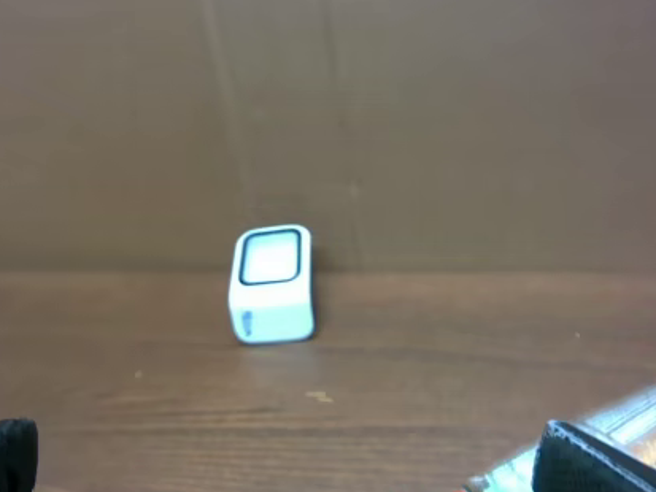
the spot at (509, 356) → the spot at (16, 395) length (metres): 0.526
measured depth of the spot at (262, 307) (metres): 0.548
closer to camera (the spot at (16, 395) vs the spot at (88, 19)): spot at (16, 395)
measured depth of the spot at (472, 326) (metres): 0.549
